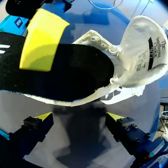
Range to point (59,118)?
A. 0.093 meters
B. 0.164 meters
B
Distance, point (137,101) to point (92,142)?
A. 0.185 meters
B. 0.295 meters
A
How far off is point (31,115) from whoever took this picture?
A. 0.473 meters
B. 0.328 meters
C. 0.227 meters
D. 0.157 meters
D
Estimate the camera's range to point (66,107).
A. 0.171 meters
B. 0.259 meters
A
